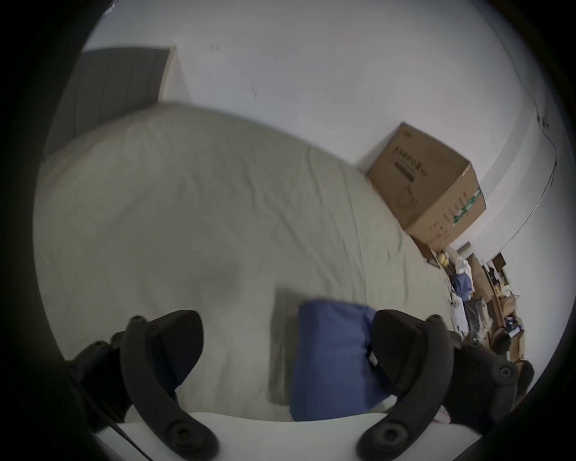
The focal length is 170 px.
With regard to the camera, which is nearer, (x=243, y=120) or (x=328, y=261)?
(x=328, y=261)

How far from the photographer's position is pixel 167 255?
0.643 ft

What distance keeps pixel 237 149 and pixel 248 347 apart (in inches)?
20.37

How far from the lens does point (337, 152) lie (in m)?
1.032

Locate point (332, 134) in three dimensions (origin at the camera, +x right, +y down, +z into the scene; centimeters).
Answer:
(27.8, -61.2, 94.0)

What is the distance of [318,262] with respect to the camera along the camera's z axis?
31.6 centimetres

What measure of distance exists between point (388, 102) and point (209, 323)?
130.6 centimetres

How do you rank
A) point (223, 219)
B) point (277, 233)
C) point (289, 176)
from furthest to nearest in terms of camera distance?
point (289, 176)
point (277, 233)
point (223, 219)

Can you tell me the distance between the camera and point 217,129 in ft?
1.778

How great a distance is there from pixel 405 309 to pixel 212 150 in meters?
0.687

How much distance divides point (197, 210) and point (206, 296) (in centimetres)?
15.3

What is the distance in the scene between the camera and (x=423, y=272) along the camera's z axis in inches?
21.14

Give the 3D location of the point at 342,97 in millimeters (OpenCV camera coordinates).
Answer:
(317, -783, 760)

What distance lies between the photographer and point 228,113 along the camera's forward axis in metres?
0.783

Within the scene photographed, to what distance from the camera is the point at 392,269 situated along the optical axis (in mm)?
429

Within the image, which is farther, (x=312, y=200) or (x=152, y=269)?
(x=312, y=200)

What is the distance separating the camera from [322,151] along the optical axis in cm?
94.4

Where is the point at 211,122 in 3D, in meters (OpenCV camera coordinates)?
(-0.324, -0.460, 0.578)

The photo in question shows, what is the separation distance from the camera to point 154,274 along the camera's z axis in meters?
0.171

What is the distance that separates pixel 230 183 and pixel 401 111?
1186 millimetres

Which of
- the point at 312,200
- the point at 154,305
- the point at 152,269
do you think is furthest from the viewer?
the point at 312,200

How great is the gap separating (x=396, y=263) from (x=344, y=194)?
0.305 meters

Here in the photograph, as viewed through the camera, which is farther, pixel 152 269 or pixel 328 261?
pixel 328 261
